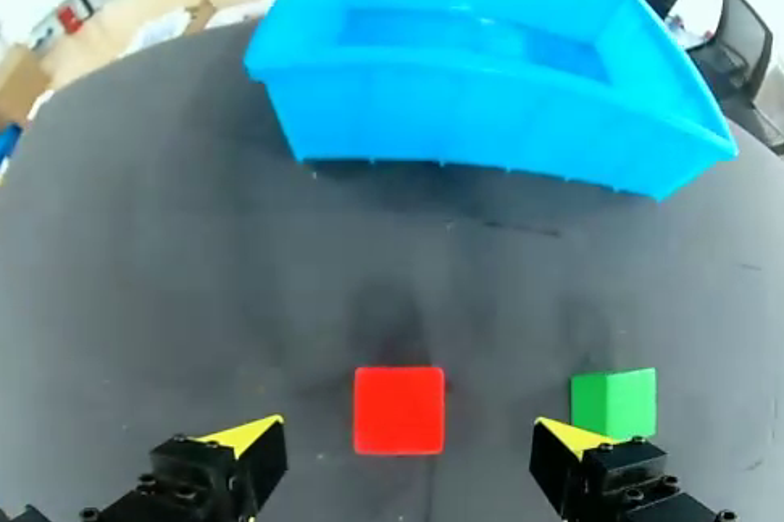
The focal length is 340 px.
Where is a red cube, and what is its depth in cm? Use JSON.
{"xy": [399, 401], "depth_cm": 10.9}
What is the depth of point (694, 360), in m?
0.149
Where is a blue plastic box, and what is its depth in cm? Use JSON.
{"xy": [413, 87], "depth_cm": 10.7}
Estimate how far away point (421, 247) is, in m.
0.150
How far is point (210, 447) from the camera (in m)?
0.072
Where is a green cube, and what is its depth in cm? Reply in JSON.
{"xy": [613, 403], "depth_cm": 11.3}
